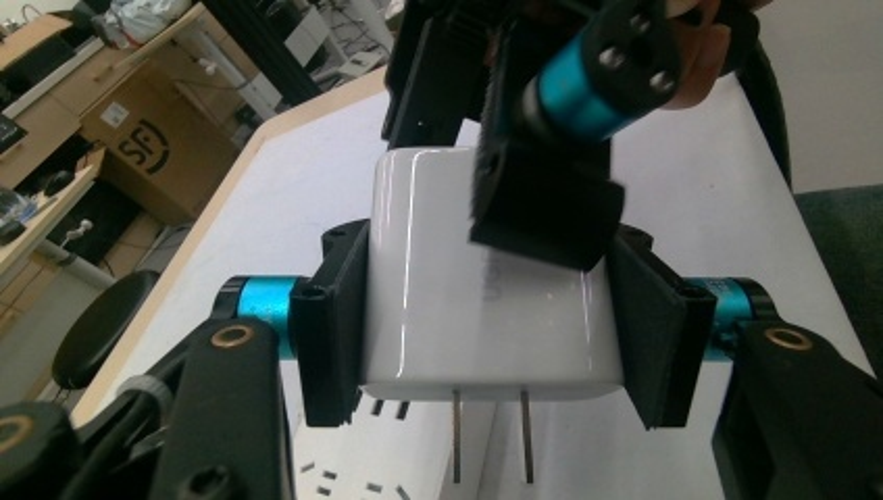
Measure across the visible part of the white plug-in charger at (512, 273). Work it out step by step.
Actual size ~ 4.8 cm
Endpoints: (369, 273), (604, 273)
Size in pixels = 604 - 369 = 235 px
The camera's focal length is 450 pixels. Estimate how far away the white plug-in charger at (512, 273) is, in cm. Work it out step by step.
Distance from the camera = focal length * actual size / size in pixels = 450 * 4.8 / 235 = 9.2 cm
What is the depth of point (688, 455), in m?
0.16
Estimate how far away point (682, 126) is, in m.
0.26
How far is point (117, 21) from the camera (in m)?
1.97
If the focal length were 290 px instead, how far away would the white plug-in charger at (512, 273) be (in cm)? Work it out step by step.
Distance from the camera = focal length * actual size / size in pixels = 290 * 4.8 / 235 = 5.9 cm
